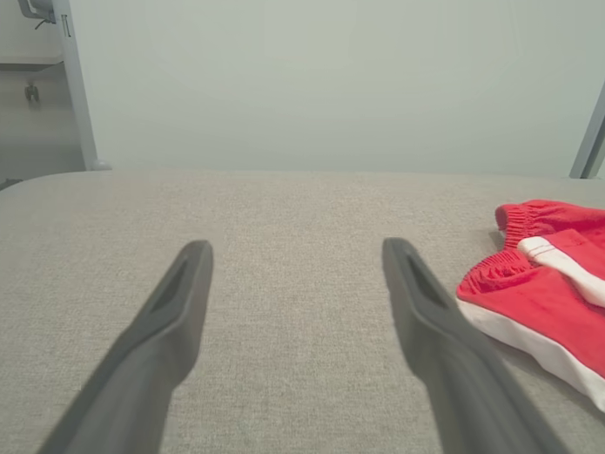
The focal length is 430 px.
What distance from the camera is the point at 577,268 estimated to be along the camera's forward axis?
291 millimetres

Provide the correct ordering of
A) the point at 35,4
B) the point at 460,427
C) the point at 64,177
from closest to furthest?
1. the point at 460,427
2. the point at 64,177
3. the point at 35,4

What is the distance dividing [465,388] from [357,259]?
286mm

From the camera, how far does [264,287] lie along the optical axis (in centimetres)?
32.1

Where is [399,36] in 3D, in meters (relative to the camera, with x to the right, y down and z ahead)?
(0.169, -0.333, 0.740)

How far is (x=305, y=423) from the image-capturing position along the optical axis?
235 millimetres

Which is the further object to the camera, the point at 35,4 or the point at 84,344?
the point at 35,4

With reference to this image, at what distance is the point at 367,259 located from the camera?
35.4cm

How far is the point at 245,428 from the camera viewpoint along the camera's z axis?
231mm

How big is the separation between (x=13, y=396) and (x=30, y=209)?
25.5cm

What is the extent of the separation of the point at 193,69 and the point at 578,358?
0.73m

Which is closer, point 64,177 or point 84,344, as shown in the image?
point 84,344

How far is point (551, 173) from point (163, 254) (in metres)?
0.84

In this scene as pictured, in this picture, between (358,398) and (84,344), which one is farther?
(84,344)

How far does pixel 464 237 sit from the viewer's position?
0.39 meters

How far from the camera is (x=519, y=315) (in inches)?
10.27

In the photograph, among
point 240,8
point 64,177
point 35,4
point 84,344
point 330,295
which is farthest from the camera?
point 35,4

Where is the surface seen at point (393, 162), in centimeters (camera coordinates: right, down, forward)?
(18.4, -13.0, 86.7)

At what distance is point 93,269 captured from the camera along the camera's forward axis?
0.34 m

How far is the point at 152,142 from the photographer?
835 millimetres

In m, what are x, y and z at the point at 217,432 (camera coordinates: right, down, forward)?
(-0.046, 0.110, 0.228)

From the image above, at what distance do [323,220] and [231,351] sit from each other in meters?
0.18

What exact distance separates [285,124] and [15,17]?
262.4cm
